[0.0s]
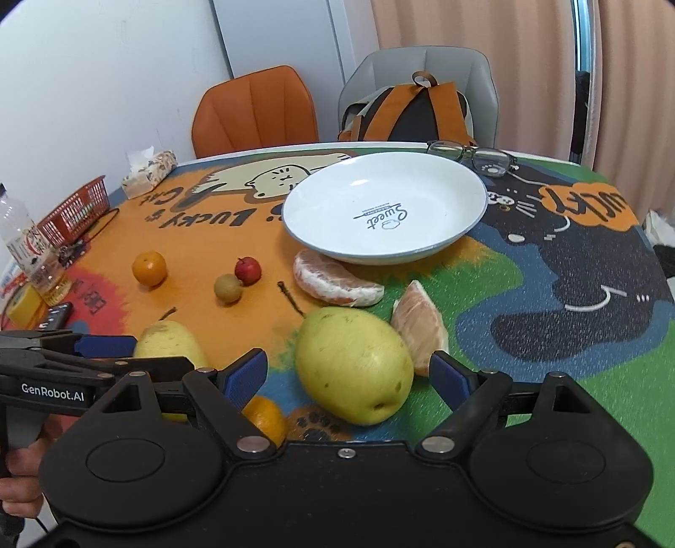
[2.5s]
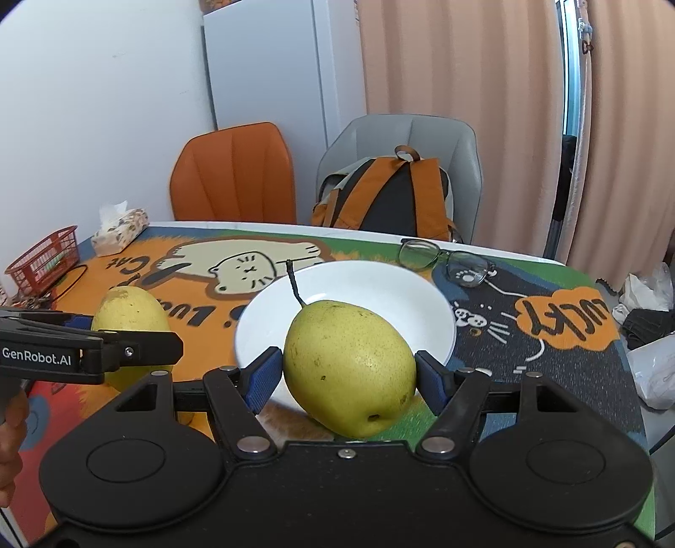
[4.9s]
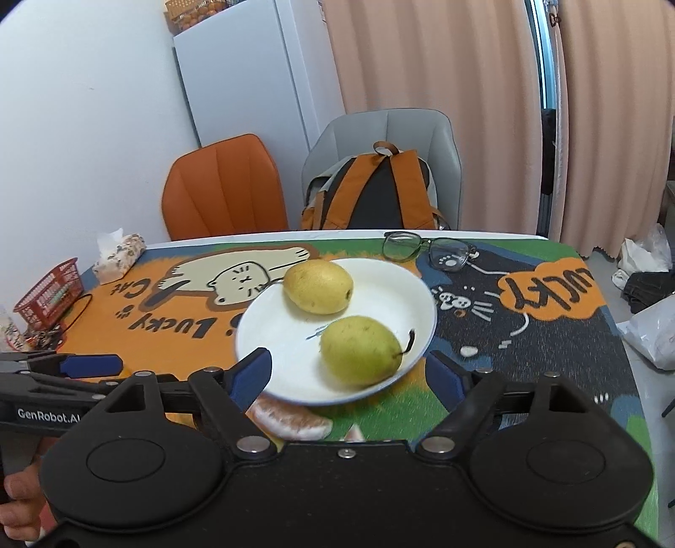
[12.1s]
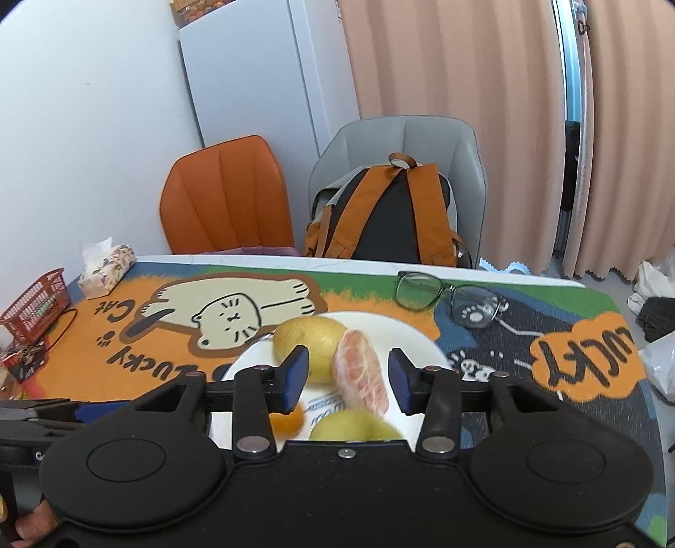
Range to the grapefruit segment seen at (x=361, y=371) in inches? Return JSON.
{"answer_in": 9.4}

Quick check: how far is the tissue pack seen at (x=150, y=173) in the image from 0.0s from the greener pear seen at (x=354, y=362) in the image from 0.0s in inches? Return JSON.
{"answer_in": 26.6}

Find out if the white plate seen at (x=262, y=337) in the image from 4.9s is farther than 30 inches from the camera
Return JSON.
{"answer": false}

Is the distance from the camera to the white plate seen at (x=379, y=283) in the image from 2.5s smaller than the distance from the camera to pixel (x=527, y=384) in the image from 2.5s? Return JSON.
{"answer": false}

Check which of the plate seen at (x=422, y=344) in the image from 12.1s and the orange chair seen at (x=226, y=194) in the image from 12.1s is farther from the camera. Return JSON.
{"answer": "orange chair"}

